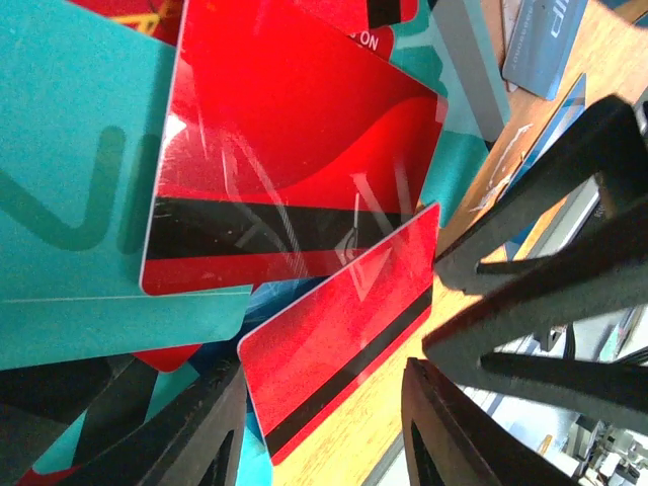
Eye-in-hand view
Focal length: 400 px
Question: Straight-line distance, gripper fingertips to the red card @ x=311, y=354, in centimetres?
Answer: About 1.6 centimetres straight-line.

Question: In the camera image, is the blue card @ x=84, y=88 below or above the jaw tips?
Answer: The blue card @ x=84, y=88 appears above the jaw tips in the camera image.

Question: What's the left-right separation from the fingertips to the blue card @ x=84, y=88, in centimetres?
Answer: Best guess: 3.4 centimetres left.

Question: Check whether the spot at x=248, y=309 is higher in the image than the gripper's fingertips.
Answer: Yes.

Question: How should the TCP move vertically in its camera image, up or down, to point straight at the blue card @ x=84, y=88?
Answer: Up, in its own frame.

